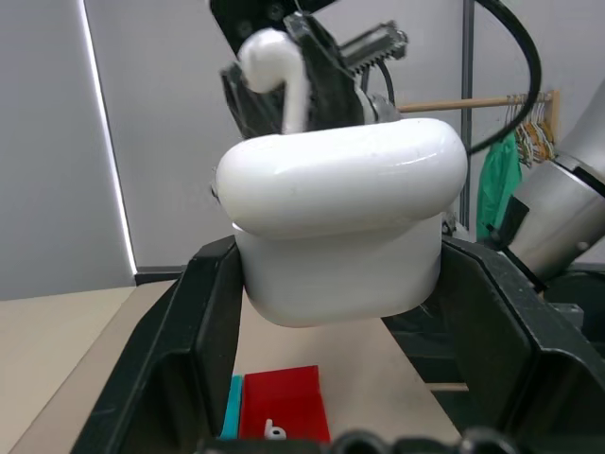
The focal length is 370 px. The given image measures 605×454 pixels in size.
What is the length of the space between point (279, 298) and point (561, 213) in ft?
0.90

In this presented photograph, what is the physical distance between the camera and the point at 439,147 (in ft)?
0.24

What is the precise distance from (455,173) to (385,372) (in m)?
0.34

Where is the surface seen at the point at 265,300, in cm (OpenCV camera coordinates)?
(-1.0, 1.8, 9.3)

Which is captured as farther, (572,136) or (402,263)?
(572,136)

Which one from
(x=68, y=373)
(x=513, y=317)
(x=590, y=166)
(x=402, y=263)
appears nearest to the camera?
(x=513, y=317)

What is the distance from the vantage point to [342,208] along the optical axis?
0.07 metres

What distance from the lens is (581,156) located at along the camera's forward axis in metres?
0.27

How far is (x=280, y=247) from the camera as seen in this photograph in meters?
0.09

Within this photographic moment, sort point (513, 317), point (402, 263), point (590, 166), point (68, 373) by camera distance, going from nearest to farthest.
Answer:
1. point (513, 317)
2. point (402, 263)
3. point (590, 166)
4. point (68, 373)

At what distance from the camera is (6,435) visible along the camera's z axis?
0.35m

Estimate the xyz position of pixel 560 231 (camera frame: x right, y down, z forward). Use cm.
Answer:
(19.5, 0.2, 27.8)

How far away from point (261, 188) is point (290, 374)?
0.31 metres

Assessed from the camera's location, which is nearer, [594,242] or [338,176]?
[338,176]

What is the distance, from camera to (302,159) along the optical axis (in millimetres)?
73

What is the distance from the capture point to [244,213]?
0.247ft

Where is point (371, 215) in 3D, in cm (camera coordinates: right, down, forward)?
(1.4, -0.3, 7.6)

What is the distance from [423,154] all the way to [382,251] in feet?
0.08

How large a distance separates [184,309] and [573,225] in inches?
12.09

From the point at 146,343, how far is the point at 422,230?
0.06 m

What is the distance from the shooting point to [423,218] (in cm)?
7.9

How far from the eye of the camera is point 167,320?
2.53 inches
